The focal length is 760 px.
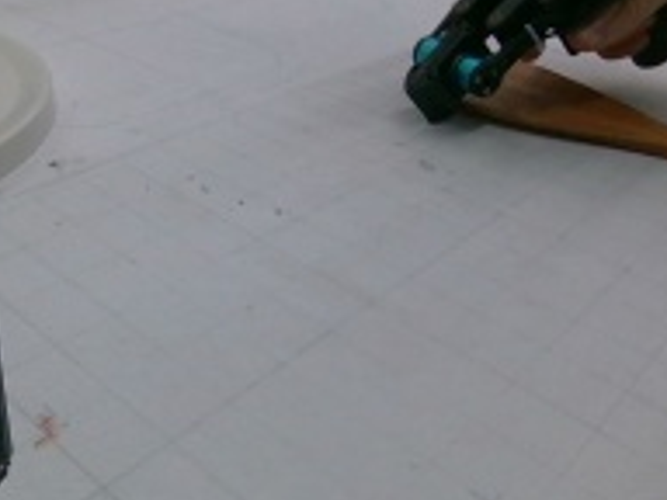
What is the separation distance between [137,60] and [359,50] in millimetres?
125

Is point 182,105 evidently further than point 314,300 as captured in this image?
Yes

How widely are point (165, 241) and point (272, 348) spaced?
0.206ft

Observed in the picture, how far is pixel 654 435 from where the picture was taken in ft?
0.645

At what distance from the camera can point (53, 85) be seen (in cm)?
32.4

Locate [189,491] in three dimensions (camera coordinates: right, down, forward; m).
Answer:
(-0.032, 0.054, 0.165)

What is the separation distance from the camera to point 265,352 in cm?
20.7

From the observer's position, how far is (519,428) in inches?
7.61

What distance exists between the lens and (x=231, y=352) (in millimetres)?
205

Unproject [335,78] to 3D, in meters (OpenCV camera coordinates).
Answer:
(0.000, -0.087, 0.389)

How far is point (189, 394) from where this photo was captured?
0.191 meters

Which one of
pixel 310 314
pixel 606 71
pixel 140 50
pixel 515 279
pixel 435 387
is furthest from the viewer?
pixel 606 71

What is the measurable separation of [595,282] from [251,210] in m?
0.120

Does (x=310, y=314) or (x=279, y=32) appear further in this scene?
(x=279, y=32)

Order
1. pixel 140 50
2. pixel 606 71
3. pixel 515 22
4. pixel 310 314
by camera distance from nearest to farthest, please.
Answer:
pixel 310 314 → pixel 515 22 → pixel 140 50 → pixel 606 71

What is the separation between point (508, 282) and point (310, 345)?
75mm

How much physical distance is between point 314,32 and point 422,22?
7.8cm

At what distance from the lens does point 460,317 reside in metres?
0.230

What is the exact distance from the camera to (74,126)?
31.4cm

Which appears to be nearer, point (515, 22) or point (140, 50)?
point (515, 22)

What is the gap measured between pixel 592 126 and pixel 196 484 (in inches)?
10.23

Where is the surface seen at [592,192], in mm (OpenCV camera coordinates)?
(103, -23, 310)

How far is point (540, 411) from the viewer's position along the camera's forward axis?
0.200m
